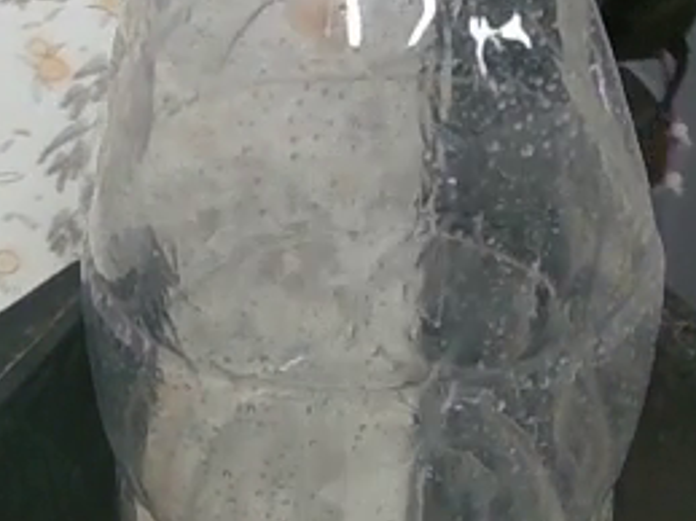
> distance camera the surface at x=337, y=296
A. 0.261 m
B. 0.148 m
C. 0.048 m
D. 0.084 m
D
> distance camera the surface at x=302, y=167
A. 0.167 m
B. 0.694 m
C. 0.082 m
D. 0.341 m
C
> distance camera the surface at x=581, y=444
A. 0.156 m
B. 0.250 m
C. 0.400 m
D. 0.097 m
D
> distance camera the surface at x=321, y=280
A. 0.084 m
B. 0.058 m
A
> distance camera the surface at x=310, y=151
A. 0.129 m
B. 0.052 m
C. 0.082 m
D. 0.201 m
C
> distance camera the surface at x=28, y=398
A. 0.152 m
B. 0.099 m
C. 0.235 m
B
